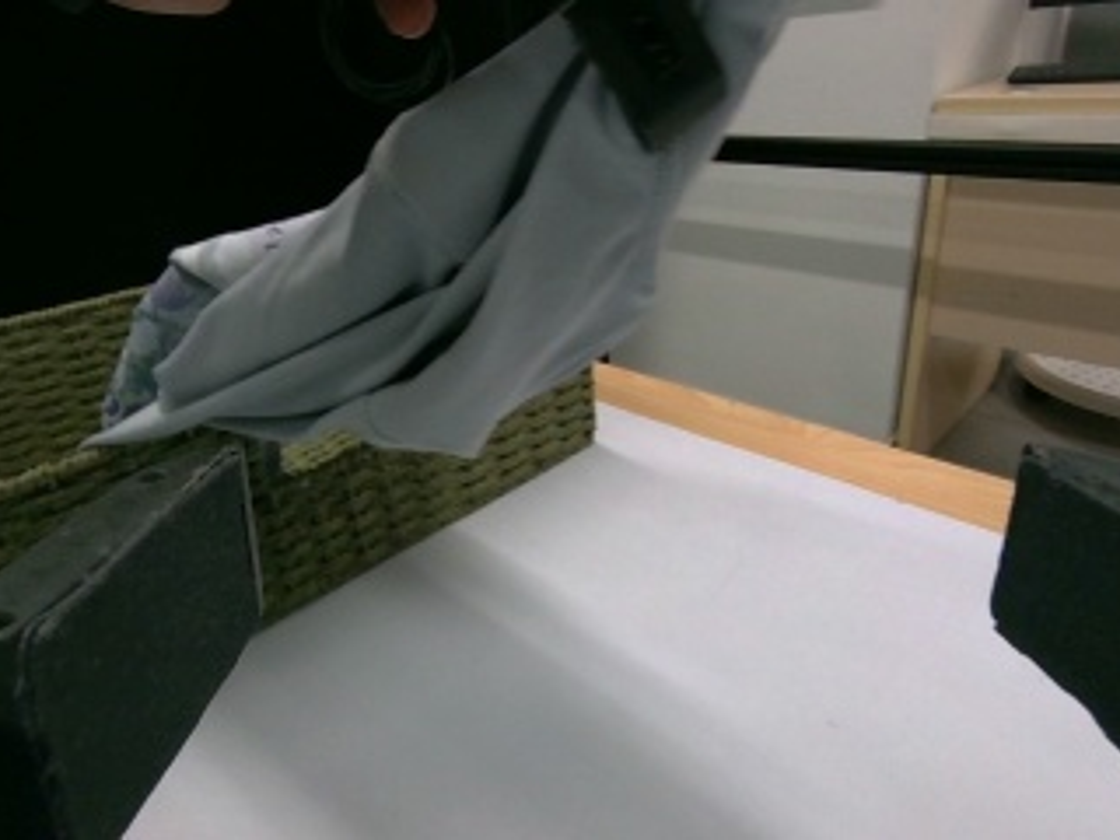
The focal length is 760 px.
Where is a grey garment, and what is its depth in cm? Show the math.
Pixel: (439, 295)
Edge pixels: (383, 136), (543, 391)
Apparent span = sqrt((543 - 383)^2 + (391 - 136)^2) = 301 px
True span ≈ 8.4 cm
Distance from the camera = focal length * true span / apparent span = 760 * 8.4 / 301 = 21.2 cm
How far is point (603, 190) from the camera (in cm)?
18.9
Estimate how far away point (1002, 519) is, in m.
0.448
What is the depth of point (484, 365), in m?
0.209
